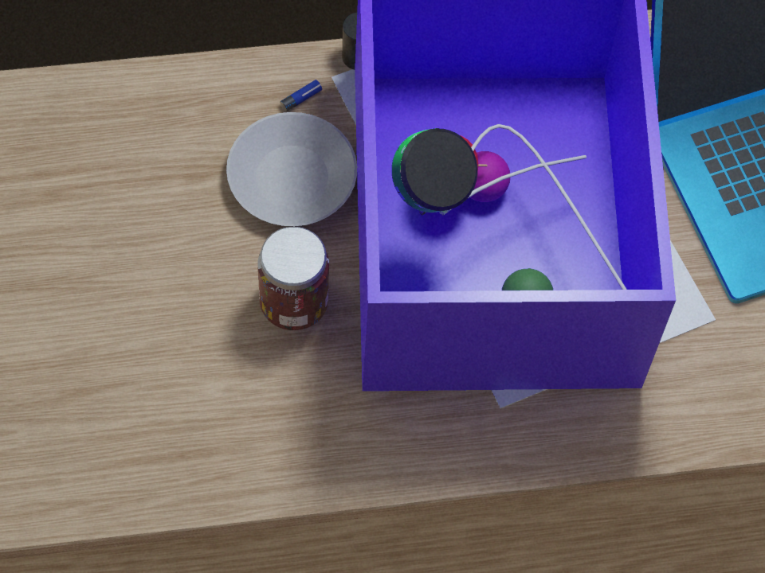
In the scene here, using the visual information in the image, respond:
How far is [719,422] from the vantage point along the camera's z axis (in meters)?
2.13

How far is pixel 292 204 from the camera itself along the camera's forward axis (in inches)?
87.42

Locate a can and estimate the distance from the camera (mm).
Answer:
(434, 170), 2036 mm

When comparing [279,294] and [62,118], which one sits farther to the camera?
[62,118]

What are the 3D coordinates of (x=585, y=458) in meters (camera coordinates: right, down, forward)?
(0.214, 0.182, 2.105)

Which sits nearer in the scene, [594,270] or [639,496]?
[594,270]

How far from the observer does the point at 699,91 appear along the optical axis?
2.25 metres

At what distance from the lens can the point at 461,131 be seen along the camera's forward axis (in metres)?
2.27

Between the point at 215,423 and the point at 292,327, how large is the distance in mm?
134

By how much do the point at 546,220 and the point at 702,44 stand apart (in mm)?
258

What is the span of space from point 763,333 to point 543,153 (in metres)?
0.32

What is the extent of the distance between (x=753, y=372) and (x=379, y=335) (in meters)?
0.43

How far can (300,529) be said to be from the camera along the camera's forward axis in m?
3.01

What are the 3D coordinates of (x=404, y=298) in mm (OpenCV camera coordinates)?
(21, 12, 1932)

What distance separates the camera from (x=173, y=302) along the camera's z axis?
2.17 m

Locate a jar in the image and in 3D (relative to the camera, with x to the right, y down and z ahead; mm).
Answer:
[293, 278], at (-92, -8, 2060)

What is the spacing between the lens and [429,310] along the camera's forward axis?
1.95m

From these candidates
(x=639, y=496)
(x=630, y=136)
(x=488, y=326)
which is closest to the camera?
(x=488, y=326)

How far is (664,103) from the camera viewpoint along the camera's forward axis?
2.24 metres
